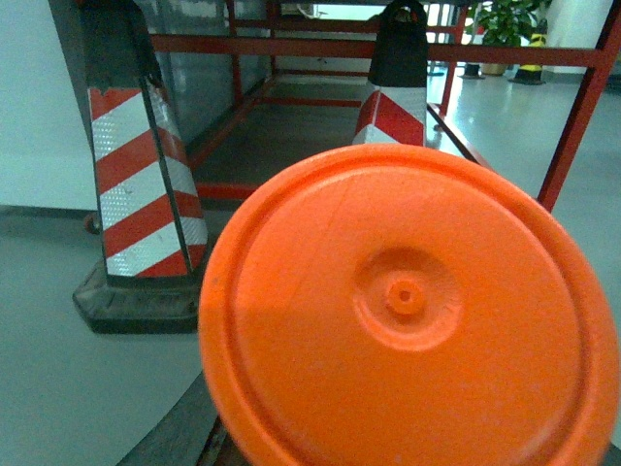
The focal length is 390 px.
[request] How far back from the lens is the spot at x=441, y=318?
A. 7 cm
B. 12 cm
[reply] A. 7 cm
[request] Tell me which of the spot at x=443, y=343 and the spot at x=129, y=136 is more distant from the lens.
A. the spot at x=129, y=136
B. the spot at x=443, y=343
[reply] A. the spot at x=129, y=136
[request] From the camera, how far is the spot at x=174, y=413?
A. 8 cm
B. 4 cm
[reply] A. 8 cm
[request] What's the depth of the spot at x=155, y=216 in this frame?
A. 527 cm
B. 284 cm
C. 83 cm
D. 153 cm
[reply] C. 83 cm
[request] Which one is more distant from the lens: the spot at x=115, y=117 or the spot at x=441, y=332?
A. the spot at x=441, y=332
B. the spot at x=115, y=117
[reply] B. the spot at x=115, y=117
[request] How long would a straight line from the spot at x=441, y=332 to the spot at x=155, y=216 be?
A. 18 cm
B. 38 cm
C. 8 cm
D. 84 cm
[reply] D. 84 cm
